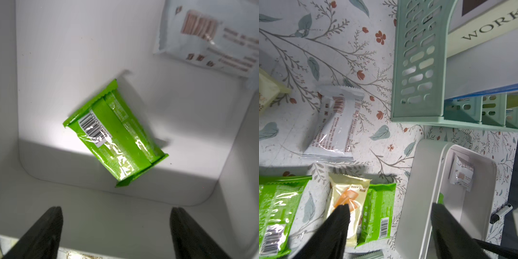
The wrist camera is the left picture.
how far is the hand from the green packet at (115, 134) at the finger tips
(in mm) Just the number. 53
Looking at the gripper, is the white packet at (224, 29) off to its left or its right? right
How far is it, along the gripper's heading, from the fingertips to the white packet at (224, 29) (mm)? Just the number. 52
